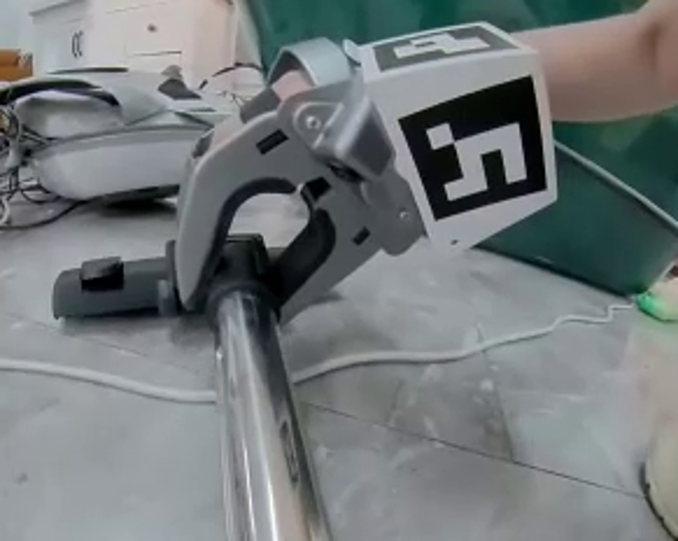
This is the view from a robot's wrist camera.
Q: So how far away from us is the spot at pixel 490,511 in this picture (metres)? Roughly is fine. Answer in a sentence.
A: As far as I can tell, the spot at pixel 490,511 is 0.16 m from the camera.
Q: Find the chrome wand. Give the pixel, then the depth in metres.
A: 255,441, 0.09 m
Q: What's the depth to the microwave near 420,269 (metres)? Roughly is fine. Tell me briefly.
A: This photo doesn't show any microwave.
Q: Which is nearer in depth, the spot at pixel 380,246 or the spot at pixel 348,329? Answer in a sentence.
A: For the spot at pixel 380,246 versus the spot at pixel 348,329, closer to the camera is the spot at pixel 380,246.
